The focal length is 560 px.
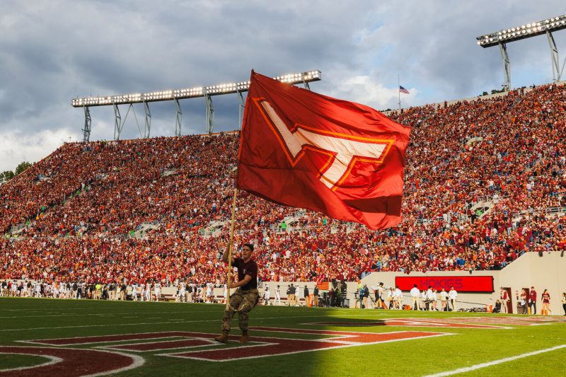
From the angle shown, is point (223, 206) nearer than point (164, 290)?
No

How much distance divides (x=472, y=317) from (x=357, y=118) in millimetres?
11882

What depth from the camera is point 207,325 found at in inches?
582

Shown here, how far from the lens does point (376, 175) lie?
12148 mm

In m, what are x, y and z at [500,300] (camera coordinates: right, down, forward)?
(10.95, 5.62, 28.31)

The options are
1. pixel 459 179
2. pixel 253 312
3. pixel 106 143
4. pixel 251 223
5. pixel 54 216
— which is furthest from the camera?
pixel 106 143

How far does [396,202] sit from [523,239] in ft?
66.9

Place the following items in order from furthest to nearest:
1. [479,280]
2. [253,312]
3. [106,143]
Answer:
1. [106,143]
2. [479,280]
3. [253,312]

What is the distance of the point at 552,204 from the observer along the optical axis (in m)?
31.0

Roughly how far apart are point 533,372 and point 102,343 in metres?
6.76

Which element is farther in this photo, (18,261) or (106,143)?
(106,143)

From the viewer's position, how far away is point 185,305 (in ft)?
98.2

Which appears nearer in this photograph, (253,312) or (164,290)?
(253,312)

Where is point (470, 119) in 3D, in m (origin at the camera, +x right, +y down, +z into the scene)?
(15.16, -5.56, 45.59)

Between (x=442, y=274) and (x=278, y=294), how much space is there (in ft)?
33.8

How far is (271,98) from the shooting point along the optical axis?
11.7 m

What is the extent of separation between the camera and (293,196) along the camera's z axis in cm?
1127

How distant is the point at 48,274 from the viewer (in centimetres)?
4881

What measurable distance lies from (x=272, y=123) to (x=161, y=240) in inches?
1508

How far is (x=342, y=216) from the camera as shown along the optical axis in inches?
445

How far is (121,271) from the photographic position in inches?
1801

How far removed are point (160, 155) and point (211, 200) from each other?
14171mm

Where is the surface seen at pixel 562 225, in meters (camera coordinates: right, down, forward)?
(14.31, 1.92, 28.84)
